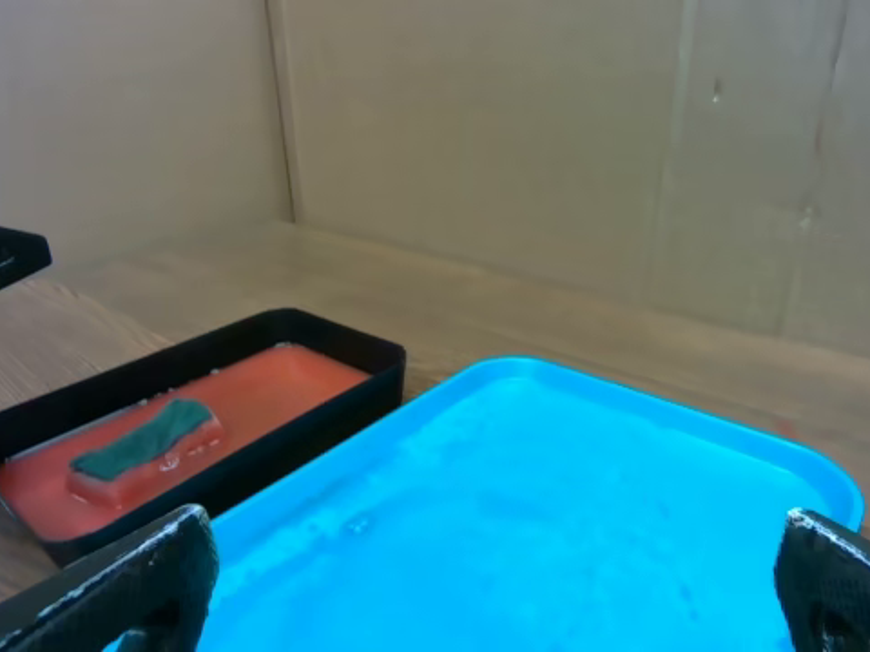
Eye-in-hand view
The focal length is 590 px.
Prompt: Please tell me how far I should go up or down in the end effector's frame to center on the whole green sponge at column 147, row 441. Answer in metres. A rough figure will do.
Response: 0.17 metres down.

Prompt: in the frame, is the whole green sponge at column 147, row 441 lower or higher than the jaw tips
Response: Higher.

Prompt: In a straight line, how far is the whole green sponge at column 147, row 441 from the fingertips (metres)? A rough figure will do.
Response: ~0.39 metres.

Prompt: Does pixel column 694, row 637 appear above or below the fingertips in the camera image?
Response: Below.

